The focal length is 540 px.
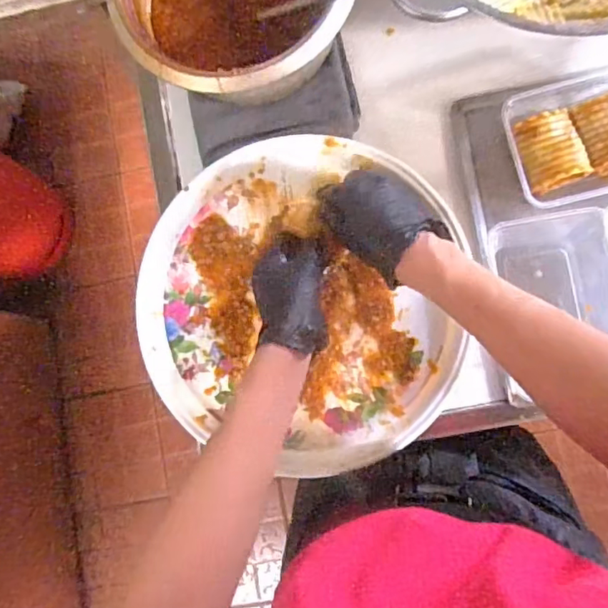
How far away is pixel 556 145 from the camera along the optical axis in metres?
0.54

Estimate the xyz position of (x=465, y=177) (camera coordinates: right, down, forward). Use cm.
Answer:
(17.4, -13.7, 57.7)

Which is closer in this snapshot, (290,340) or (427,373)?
(290,340)

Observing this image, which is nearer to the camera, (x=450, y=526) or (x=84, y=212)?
(x=450, y=526)

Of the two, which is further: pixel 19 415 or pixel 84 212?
pixel 84 212

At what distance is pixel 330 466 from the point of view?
538mm

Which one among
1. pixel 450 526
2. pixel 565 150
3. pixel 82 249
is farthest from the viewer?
pixel 82 249

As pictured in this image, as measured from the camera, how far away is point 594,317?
52.9 centimetres

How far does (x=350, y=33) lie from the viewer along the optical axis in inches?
23.72

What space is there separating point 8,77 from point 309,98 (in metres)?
1.35

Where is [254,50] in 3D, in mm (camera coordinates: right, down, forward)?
(-54, -277, 585)

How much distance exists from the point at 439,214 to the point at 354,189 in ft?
0.34

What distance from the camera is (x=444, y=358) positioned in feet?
1.83

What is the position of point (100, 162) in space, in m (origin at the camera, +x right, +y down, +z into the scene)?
(-0.623, -0.435, 1.643)

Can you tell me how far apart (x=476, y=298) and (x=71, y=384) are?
131.9 cm

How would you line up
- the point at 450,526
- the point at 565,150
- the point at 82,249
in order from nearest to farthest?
the point at 450,526 → the point at 565,150 → the point at 82,249

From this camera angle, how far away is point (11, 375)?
1318 mm

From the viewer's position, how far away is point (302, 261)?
0.51 meters

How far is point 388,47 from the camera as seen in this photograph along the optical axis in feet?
1.97

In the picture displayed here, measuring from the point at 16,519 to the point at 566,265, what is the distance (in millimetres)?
1270

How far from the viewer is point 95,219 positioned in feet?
5.23

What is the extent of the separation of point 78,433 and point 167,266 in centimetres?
105.6

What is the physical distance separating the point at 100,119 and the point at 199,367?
4.293ft
